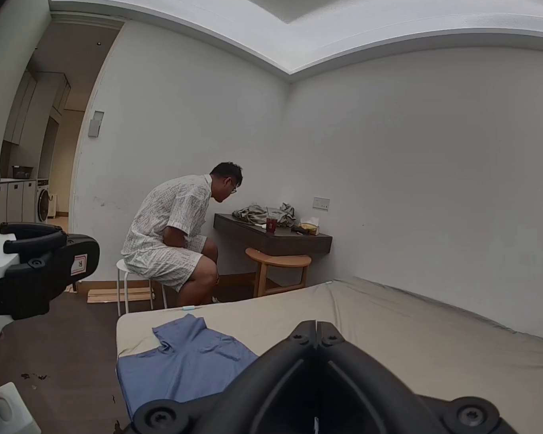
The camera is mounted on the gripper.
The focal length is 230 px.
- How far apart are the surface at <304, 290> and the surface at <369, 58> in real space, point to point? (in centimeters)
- 195.6 centimeters
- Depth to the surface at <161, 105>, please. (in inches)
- 66.7 inches
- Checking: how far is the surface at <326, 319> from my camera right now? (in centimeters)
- 89.0 centimeters
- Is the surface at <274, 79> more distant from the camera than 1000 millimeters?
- yes
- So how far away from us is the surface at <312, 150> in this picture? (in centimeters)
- 203.2 centimeters
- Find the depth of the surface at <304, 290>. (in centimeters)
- 121.2 centimeters
